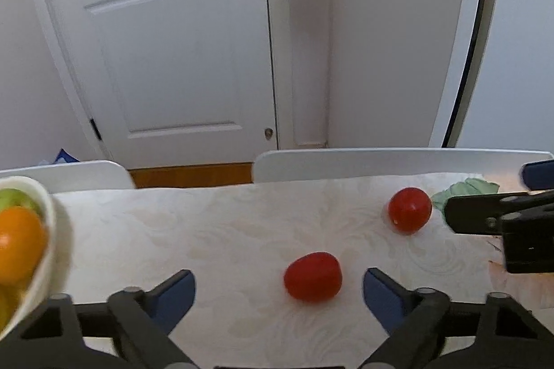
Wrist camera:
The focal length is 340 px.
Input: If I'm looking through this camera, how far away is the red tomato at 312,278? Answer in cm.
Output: 19.2 cm, roughly.
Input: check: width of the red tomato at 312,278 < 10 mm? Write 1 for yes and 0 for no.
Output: 0
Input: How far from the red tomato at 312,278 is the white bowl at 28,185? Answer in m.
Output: Roughly 0.259 m in a straight line.
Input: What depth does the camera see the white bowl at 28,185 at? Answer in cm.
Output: Roughly 24.2 cm from the viewpoint.
